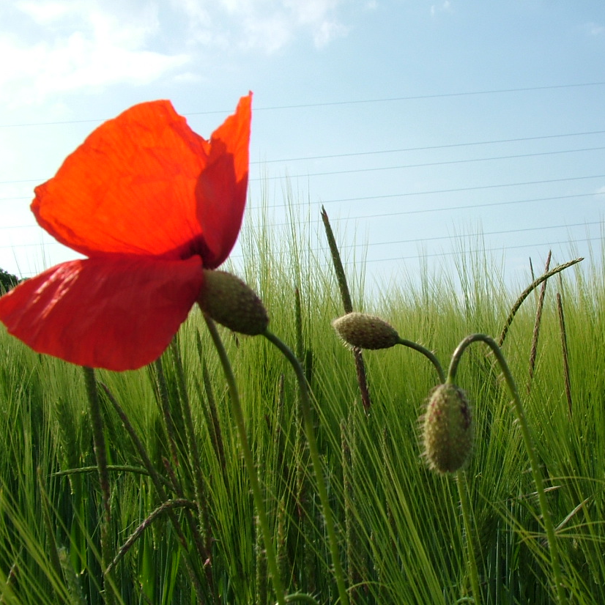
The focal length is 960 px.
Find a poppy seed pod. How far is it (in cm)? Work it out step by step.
Location: (447, 429)
Edge pixels: (446, 472), (449, 384)
Apparent size = √((449 - 446)² + (472 - 384)²) = 88 px
True size ≈ 2.2 cm
Depth = focal length · true size / apparent size = 960 · 2.2 / 88 = 24.0 cm
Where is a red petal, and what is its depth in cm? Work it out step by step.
Location: (104, 308)
Edge pixels: (2, 321), (198, 297)
Apparent size = √((198 - 2)² + (321 - 297)²) = 197 px
True size ≈ 4.0 cm
Depth = focal length · true size / apparent size = 960 · 4.0 / 197 = 19.5 cm
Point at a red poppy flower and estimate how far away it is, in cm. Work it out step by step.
Location: (132, 236)
Edge pixels: (53, 354), (250, 94)
Apparent size = √((250 - 53)² + (354 - 94)²) = 326 px
True size ≈ 7.1 cm
Depth = focal length · true size / apparent size = 960 · 7.1 / 326 = 20.9 cm
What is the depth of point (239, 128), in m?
0.212
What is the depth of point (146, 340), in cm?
19.6
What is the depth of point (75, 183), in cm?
21.1
